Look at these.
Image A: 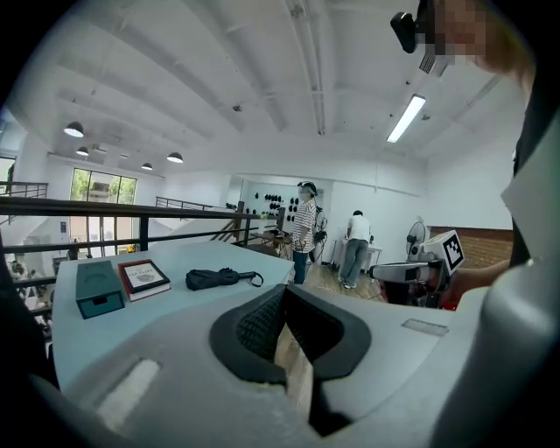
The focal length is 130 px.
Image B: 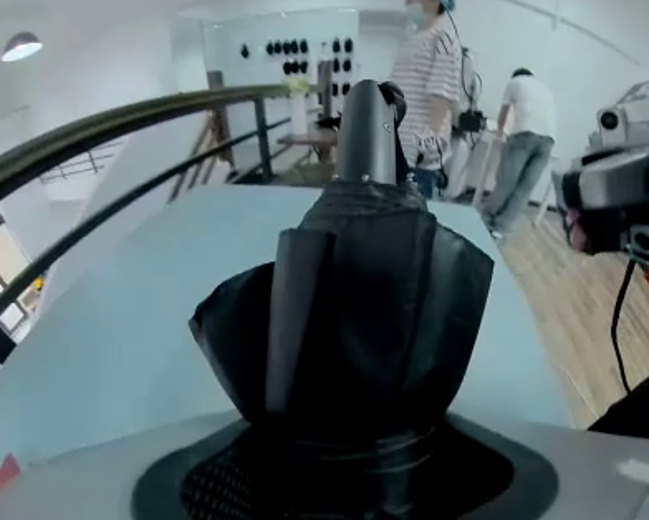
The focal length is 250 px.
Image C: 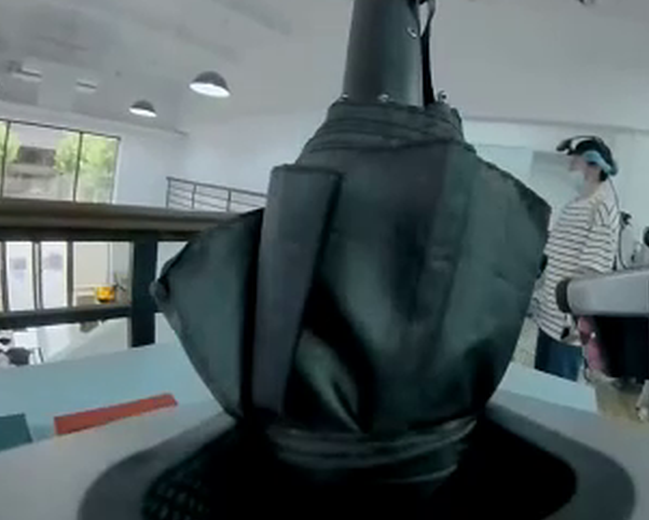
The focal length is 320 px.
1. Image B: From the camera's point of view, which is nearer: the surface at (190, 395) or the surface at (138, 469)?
surface at (138, 469)
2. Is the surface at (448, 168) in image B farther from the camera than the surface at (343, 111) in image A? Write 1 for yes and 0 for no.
0
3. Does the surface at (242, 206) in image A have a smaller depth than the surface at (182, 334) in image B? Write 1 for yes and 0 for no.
0
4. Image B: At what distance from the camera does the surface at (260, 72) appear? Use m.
3.94
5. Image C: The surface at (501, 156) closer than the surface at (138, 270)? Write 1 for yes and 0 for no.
0
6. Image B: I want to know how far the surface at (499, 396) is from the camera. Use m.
0.22
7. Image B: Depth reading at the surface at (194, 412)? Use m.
0.22
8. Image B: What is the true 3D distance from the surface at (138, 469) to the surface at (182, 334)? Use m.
0.18
